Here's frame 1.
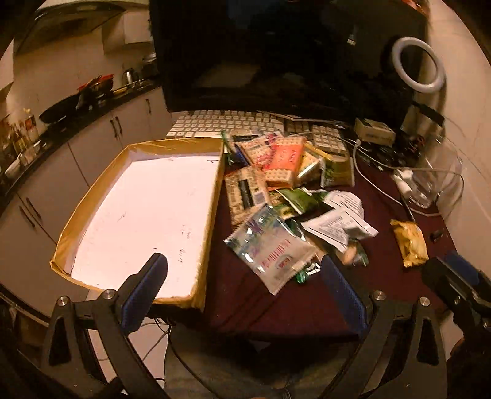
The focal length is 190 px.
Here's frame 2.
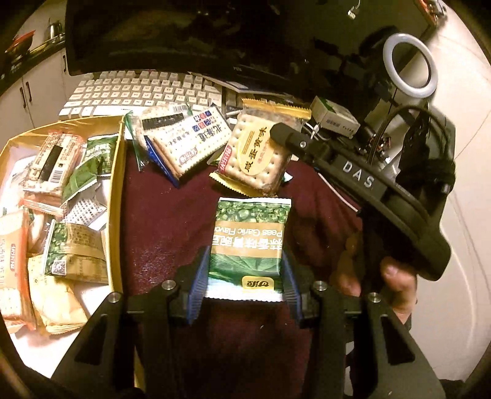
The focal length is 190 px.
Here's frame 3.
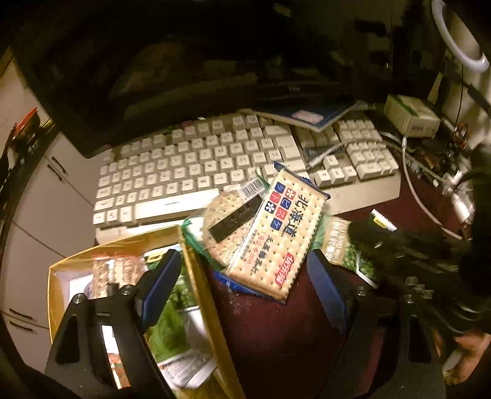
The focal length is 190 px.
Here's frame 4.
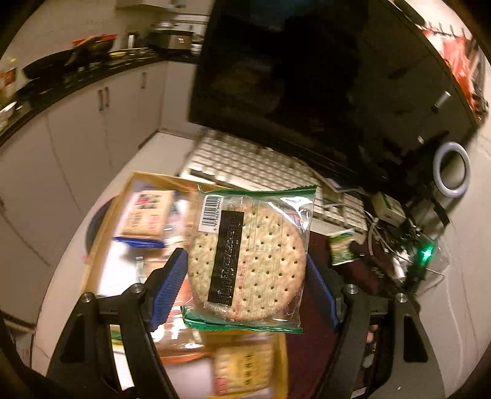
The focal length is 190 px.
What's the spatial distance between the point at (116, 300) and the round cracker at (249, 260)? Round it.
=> 0.07 m
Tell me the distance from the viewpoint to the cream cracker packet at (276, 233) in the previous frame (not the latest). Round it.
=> 0.15 m
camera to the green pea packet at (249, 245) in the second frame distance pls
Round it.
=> 0.11 m
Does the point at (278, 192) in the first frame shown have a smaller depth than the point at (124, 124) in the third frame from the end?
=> no
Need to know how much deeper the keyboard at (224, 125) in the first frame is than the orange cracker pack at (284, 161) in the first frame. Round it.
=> 0.12 m
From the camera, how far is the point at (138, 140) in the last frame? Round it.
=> 1.24 m
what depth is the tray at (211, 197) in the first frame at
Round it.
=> 0.24 m
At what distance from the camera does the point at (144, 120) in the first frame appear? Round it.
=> 1.20 m
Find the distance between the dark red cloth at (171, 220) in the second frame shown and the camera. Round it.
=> 0.18 m
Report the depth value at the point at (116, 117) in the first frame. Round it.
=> 0.90 m
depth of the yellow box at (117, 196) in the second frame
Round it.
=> 0.15 m
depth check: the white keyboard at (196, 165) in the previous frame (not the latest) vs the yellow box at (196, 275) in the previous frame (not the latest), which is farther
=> the white keyboard
